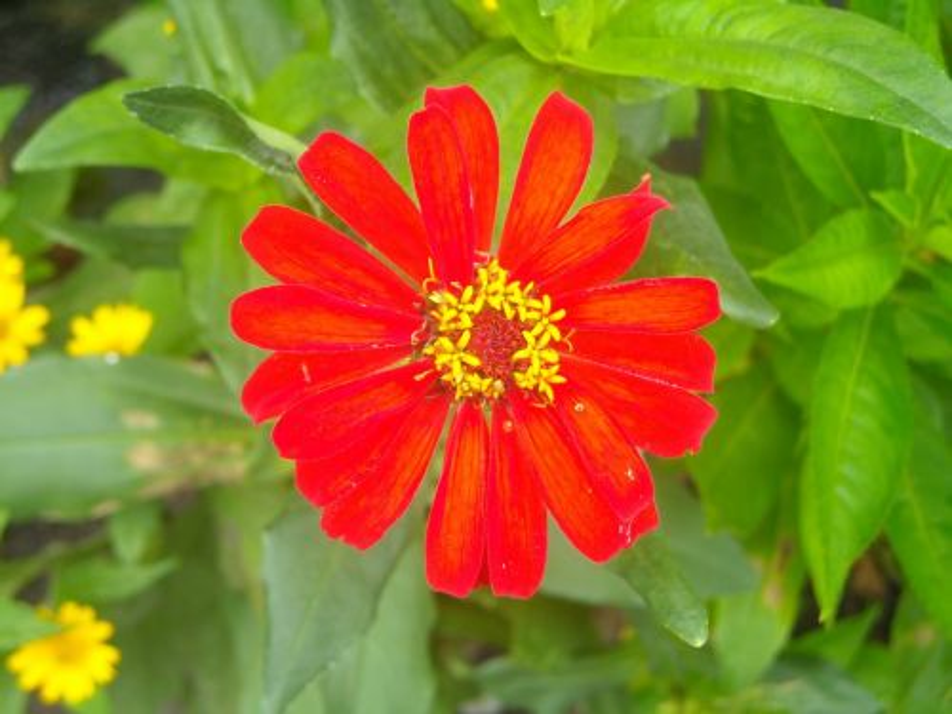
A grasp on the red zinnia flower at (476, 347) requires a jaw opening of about 2.5 inches.
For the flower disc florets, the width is 0.8 inches.
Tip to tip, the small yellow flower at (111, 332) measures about 0.6 inches.
